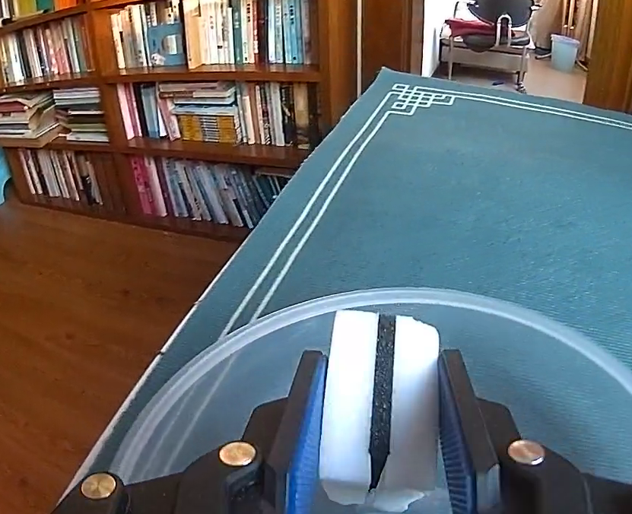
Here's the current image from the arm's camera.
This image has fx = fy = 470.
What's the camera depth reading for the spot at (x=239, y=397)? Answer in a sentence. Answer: Looking through the camera, the spot at (x=239, y=397) is about 18.6 cm away.
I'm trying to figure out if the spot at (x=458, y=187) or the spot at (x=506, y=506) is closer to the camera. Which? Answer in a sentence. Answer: Depth-wise, of the spot at (x=458, y=187) and the spot at (x=506, y=506), the nearer is the spot at (x=506, y=506).
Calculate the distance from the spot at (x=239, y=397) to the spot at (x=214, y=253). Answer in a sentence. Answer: The segment joining the spot at (x=239, y=397) and the spot at (x=214, y=253) has a length of 130.9 cm.
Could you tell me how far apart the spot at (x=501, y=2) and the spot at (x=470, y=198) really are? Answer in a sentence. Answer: The Euclidean distance from the spot at (x=501, y=2) to the spot at (x=470, y=198) measures 259.2 cm.
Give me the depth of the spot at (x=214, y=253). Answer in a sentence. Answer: The camera is separated from the spot at (x=214, y=253) by 146.1 cm.
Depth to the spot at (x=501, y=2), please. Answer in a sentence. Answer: Along the camera's viewing axis, the spot at (x=501, y=2) is 226.7 cm out.
